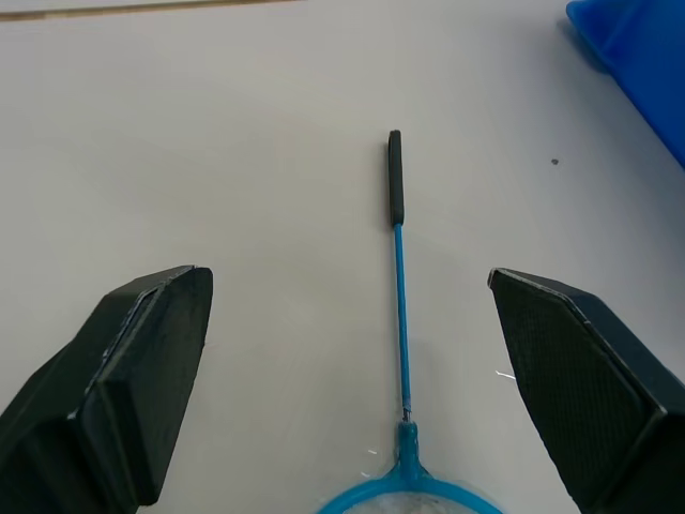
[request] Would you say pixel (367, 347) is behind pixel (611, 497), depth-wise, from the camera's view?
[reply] Yes
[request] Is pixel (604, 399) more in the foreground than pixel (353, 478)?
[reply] Yes
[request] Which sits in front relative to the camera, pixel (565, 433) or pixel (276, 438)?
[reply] pixel (565, 433)
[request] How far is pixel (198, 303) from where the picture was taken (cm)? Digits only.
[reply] 9.2
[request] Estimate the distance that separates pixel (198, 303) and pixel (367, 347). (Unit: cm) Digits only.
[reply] 5.3
